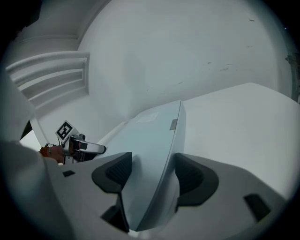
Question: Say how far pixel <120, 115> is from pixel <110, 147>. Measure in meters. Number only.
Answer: 0.828

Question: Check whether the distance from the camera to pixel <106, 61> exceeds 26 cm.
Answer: yes

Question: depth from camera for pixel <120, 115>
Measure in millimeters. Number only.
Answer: 916

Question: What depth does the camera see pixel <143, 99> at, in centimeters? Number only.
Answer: 68.3

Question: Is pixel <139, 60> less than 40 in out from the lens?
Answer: yes

